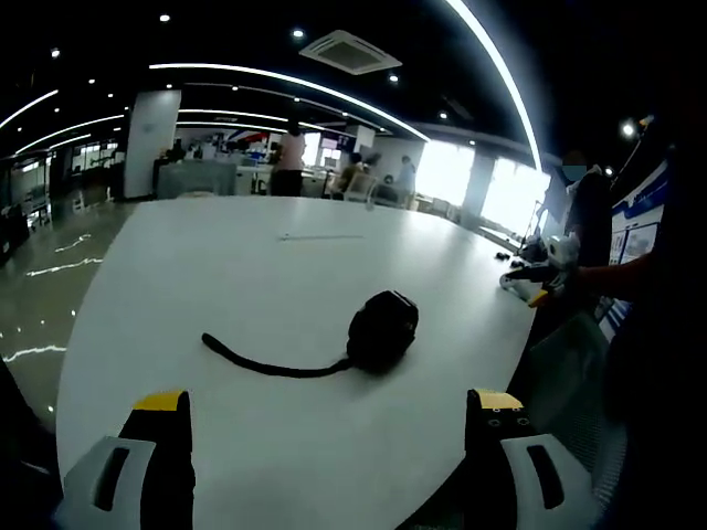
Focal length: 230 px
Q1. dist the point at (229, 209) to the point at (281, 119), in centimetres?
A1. The distance is about 607.2 centimetres.

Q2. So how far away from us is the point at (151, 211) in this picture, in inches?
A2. Depth: 24.6 inches.

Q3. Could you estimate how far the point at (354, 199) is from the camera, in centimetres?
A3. Estimated at 331.7 centimetres.

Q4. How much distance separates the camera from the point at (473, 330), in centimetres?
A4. Depth: 38.6 centimetres.

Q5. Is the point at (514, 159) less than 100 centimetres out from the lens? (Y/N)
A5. N

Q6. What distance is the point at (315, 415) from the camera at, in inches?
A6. That's 7.8 inches.

